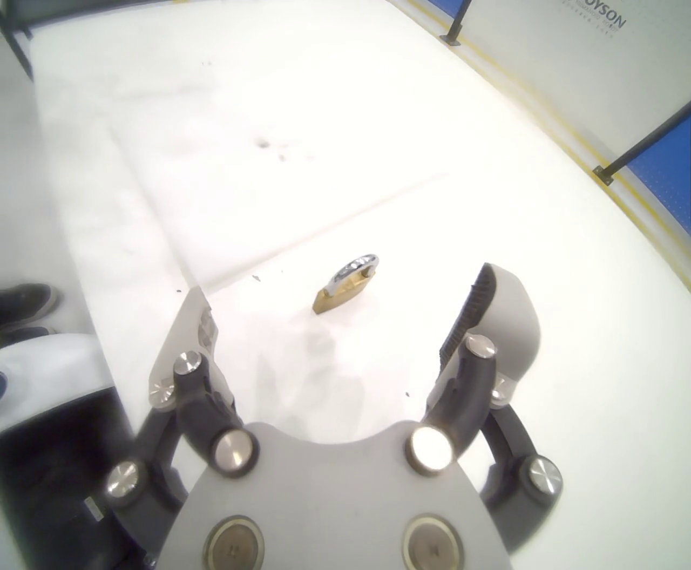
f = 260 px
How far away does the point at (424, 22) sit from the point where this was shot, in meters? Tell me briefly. The point at (424, 22) sits about 1.920 m away.
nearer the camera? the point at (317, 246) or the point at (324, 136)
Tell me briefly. I'd say the point at (317, 246).
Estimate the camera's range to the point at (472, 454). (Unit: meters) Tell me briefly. Close to 0.181 m.
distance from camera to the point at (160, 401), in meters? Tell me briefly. About 0.073 m.
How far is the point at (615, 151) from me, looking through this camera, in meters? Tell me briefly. Maybe 1.468 m.
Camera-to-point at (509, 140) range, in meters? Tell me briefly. It's roughly 0.359 m from the lens.
